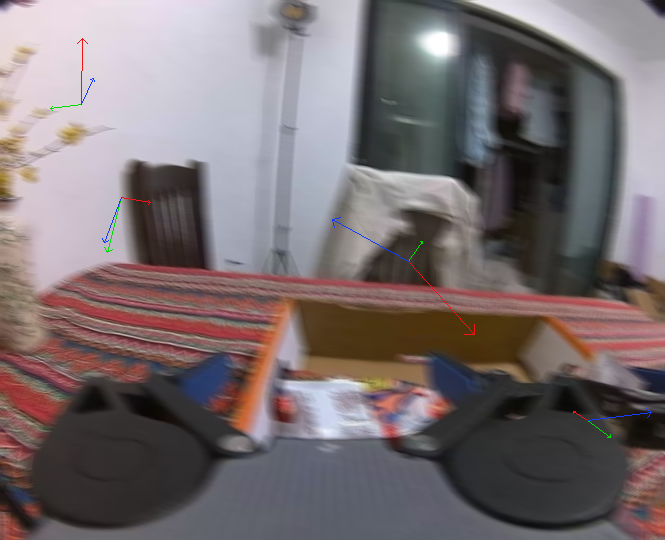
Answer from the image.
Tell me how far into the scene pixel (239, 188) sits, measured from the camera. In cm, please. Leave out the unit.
136.5

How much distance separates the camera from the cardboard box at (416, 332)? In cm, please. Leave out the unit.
33.7

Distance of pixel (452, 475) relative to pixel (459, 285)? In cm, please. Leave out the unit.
117.3

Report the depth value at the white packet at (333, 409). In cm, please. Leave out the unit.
18.2

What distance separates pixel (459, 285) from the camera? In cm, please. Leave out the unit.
112.0

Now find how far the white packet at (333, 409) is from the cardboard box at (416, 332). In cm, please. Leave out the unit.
18.4

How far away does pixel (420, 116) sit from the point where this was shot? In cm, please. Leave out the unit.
175.8

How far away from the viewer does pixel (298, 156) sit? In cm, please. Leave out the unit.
162.8

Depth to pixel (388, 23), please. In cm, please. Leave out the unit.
149.8

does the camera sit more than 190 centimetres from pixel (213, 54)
no

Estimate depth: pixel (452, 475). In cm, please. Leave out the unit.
4.7

